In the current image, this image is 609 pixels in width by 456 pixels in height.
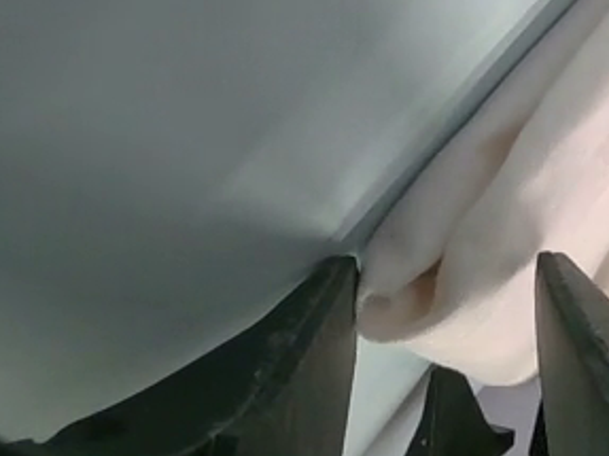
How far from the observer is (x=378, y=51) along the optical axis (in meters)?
0.102

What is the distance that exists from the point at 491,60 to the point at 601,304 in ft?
0.150

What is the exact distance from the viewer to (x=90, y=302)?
9.5cm

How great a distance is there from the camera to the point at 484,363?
0.557 feet

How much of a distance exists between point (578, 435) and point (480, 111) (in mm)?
67

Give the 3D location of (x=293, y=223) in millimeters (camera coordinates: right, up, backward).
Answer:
(-1, 1, -121)

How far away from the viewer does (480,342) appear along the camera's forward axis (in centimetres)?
15.8

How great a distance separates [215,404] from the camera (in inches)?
3.36

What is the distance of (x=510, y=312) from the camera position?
0.157 m

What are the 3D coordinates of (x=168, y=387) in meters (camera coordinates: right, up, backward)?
(-0.014, -0.017, -0.092)

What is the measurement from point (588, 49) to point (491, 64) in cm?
1.8

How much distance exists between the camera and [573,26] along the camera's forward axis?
140mm

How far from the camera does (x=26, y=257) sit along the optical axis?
0.080m

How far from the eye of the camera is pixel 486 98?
5.71 inches

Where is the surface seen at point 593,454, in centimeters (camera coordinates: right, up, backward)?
(3.0, -2.4, -8.5)
